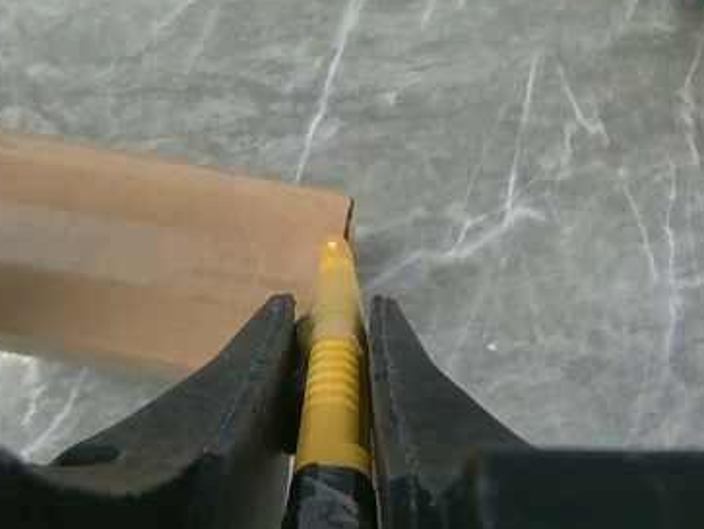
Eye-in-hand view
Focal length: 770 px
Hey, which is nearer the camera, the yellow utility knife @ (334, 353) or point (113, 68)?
The yellow utility knife @ (334, 353)
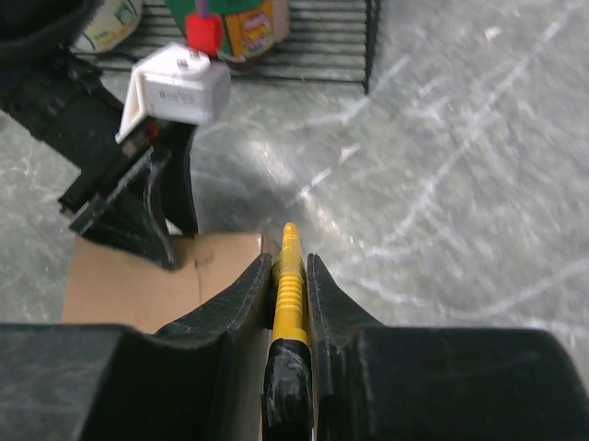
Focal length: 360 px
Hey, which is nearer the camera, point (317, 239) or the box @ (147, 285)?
The box @ (147, 285)
